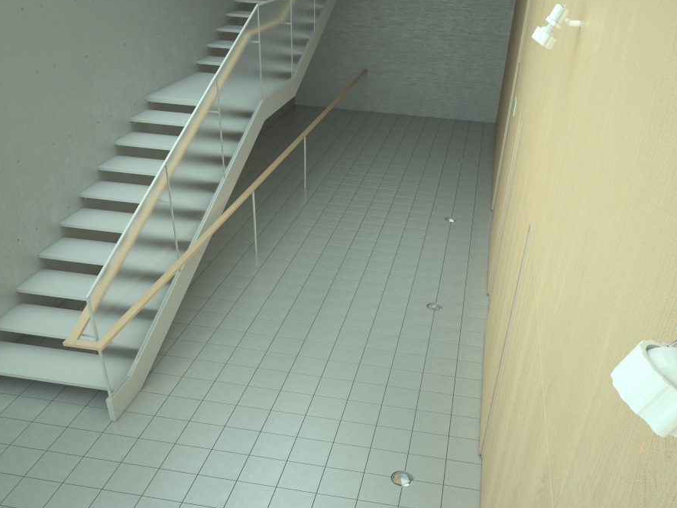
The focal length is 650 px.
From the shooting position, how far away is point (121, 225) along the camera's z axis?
24.5 ft

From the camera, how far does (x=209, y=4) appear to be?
1144 centimetres

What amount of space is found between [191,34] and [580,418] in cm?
1002

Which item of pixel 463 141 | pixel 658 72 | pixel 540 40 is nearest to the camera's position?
pixel 658 72

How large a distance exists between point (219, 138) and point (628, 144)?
622cm

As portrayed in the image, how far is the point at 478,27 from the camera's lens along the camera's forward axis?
51.0 ft

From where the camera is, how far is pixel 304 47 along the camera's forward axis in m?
11.1

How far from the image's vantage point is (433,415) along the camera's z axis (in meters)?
5.74

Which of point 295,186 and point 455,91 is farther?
point 455,91

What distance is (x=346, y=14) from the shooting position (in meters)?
16.0

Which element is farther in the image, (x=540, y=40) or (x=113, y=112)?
(x=113, y=112)

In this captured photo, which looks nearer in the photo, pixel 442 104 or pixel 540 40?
pixel 540 40

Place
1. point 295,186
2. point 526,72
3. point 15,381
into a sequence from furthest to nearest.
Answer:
point 295,186, point 526,72, point 15,381

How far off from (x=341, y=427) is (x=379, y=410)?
0.43m

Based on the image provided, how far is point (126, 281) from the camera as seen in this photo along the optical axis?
18.8 ft

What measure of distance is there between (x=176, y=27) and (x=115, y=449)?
22.4 feet

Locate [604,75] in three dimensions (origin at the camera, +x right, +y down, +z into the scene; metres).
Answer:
(0.96, -0.61, 2.57)

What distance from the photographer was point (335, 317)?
7405 millimetres

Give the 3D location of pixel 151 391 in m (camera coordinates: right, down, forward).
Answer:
(-1.74, 1.24, 5.97)

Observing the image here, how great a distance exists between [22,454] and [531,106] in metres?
5.05

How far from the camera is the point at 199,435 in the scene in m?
5.38

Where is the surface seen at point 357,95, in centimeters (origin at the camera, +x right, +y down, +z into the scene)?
(47, -348, 1655)

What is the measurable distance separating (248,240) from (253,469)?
15.5 feet
